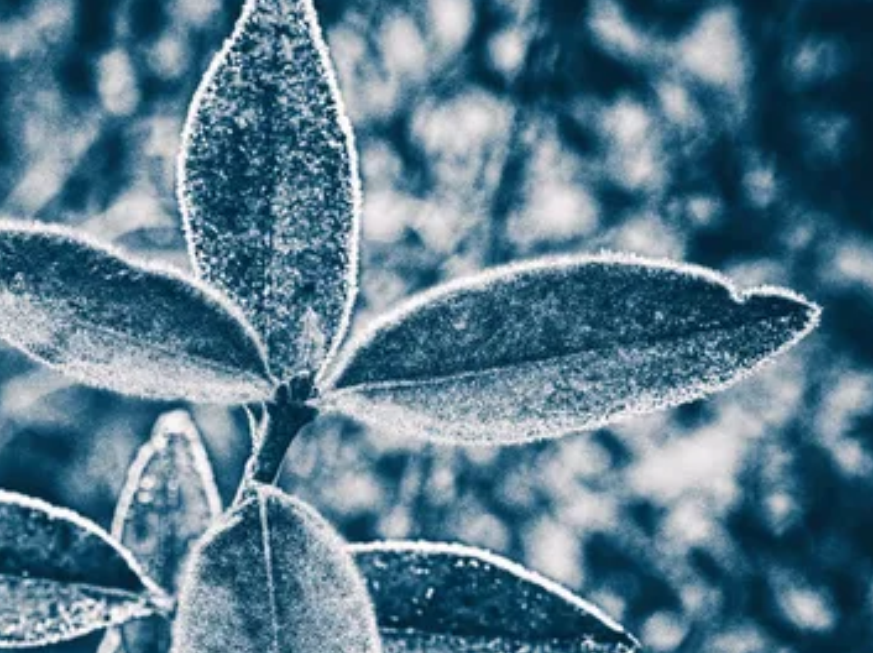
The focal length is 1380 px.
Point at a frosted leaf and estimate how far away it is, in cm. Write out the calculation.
Position in the image: (562, 349)
Edge pixels: (325, 394), (814, 310)
Apparent size = √((814 - 325)² + (394 - 310)²) = 496 px
Real size ≈ 5.0 cm
Depth = focal length × real size / apparent size = 1380 × 5.0 / 496 = 13.9 cm
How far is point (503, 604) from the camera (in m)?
0.165
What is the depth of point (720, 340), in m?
0.135
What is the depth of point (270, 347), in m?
0.147
